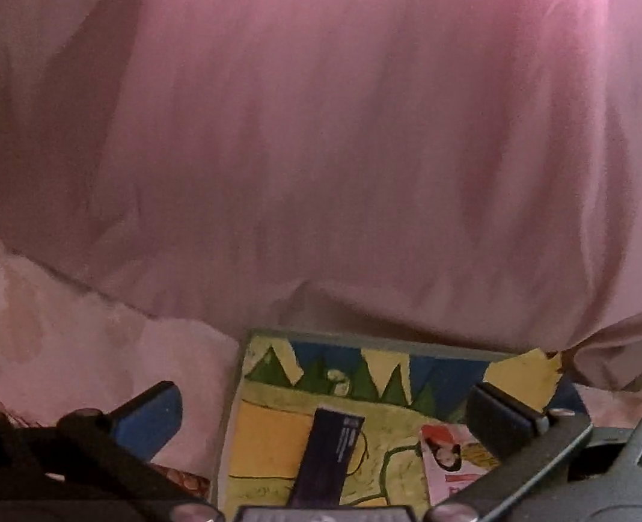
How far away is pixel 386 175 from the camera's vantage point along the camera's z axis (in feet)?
1.844

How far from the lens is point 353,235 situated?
0.579 m

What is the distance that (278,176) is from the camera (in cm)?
58.0

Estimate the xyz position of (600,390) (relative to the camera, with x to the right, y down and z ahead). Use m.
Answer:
(0.361, 0.164, 0.477)

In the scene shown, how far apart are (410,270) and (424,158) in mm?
144

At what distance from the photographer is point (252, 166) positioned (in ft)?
1.888

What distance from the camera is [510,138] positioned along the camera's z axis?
1.540 feet

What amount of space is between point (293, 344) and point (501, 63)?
40.2 cm

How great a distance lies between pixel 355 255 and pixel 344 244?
0.071 ft

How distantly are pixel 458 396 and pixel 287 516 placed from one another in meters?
0.430

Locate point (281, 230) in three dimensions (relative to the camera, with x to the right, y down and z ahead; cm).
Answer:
(-5.3, -4.1, 59.8)

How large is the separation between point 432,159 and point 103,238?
0.470 m

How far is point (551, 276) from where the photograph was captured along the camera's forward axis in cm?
49.1

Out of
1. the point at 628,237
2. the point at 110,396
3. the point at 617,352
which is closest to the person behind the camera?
the point at 110,396

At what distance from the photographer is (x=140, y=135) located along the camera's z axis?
556mm

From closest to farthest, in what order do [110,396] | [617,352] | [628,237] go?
1. [110,396]
2. [628,237]
3. [617,352]

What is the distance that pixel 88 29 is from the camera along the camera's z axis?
547mm

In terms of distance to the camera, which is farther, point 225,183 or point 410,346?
point 225,183

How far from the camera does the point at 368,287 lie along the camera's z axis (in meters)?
0.545

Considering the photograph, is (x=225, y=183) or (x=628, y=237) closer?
(x=628, y=237)

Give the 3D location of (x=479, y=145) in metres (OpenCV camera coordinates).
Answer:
(0.191, -0.141, 0.507)

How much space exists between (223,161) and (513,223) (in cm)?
37.7

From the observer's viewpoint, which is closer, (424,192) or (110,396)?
(110,396)
